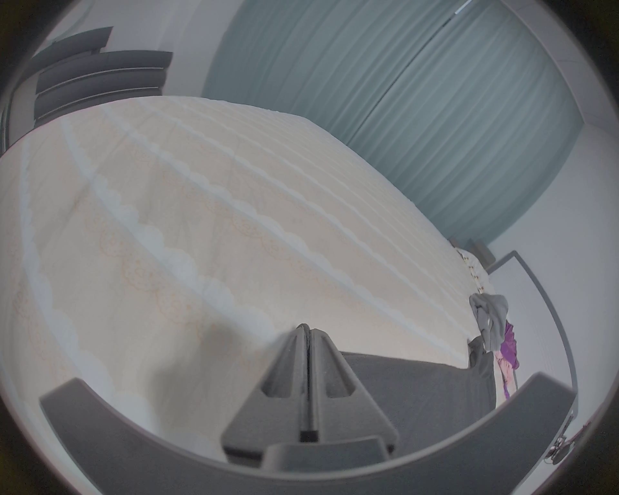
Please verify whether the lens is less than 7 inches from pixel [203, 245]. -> yes
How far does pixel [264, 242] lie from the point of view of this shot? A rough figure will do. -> 5 inches
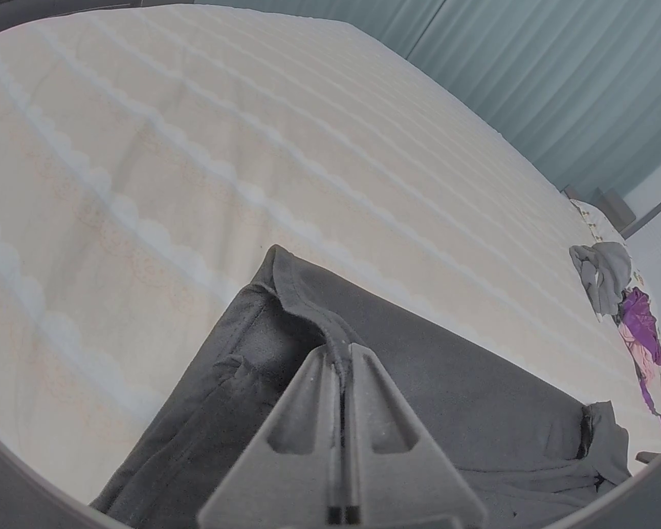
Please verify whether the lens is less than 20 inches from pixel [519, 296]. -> yes
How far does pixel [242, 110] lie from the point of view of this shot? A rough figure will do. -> 10 inches
